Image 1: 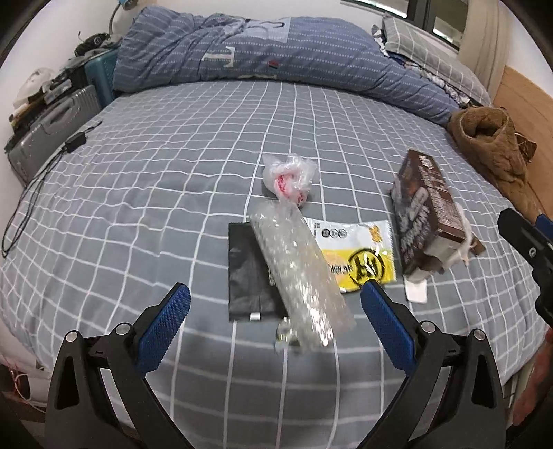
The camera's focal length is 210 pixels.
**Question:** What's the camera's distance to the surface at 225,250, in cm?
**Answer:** About 22.6 centimetres.

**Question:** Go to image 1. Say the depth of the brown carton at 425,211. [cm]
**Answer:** About 18.3 centimetres.

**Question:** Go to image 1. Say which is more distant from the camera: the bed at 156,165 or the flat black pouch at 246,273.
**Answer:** The bed.

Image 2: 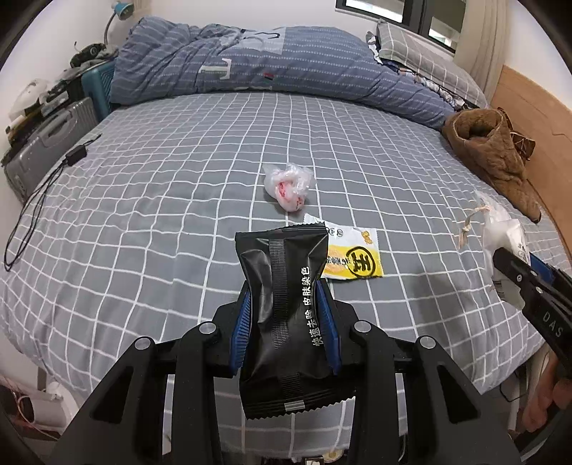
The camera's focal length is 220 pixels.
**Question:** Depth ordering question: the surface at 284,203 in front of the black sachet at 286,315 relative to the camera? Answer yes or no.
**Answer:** No.

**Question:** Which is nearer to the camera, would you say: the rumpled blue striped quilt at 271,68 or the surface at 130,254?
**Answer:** The surface at 130,254.

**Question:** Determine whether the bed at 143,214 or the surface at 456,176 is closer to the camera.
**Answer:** The bed at 143,214.

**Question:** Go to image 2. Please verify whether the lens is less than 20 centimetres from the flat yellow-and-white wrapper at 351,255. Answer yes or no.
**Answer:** No.

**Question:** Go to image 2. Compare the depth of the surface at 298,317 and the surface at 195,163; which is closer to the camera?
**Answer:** The surface at 298,317.

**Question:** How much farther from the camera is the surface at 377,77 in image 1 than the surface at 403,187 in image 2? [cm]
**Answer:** 17.5 centimetres.

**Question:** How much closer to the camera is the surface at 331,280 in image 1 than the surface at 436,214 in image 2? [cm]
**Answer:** 18.1 centimetres.

